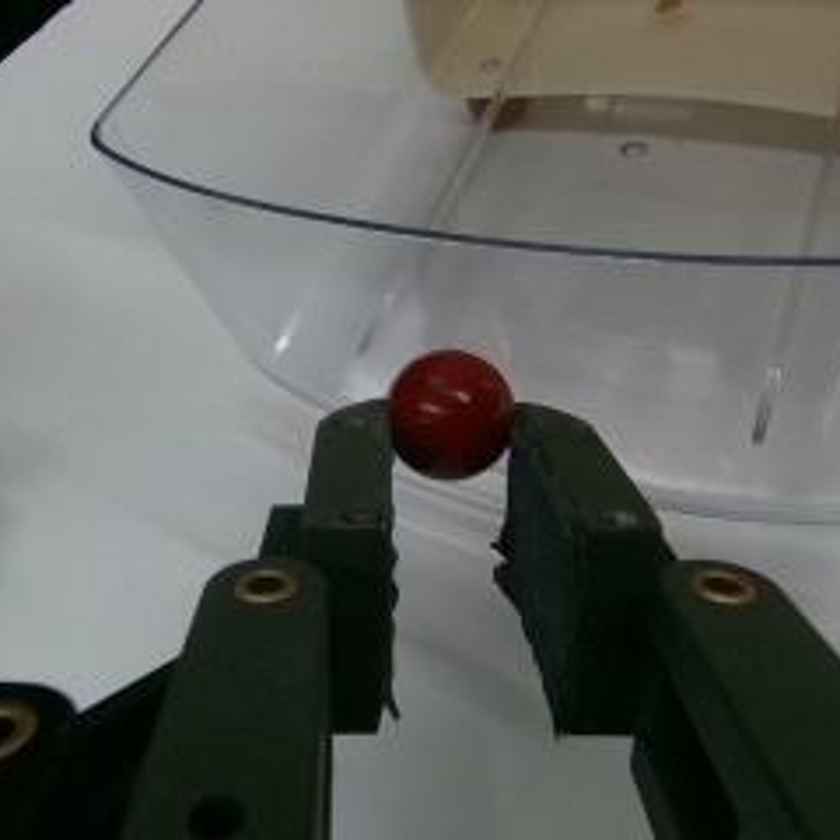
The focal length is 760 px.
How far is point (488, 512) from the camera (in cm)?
14.5
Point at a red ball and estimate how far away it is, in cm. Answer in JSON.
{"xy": [449, 414], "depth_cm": 10.0}
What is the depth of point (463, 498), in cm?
14.8
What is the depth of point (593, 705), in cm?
7.7
